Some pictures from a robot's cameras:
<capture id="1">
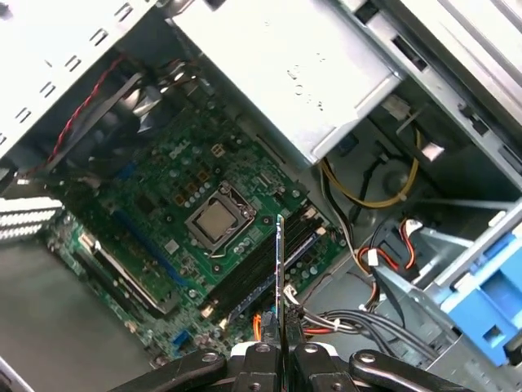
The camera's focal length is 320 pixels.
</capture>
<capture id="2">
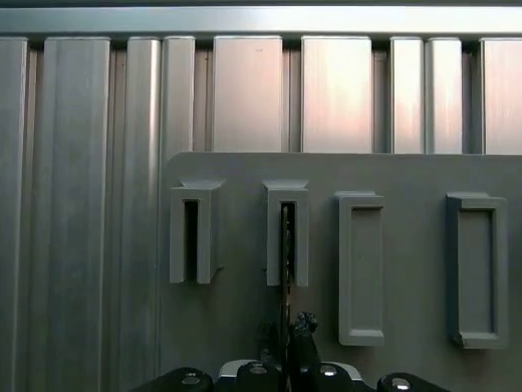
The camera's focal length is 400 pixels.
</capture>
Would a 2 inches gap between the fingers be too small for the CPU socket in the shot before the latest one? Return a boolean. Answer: true
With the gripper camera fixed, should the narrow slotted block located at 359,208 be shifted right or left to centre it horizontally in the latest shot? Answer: left
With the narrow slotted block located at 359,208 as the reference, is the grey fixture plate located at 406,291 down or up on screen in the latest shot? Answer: down
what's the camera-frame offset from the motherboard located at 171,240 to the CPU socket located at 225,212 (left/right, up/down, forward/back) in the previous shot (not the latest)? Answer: 2.4 inches to the right, 1.2 inches up, 0.4 inches back
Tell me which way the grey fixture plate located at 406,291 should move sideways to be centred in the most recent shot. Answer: left
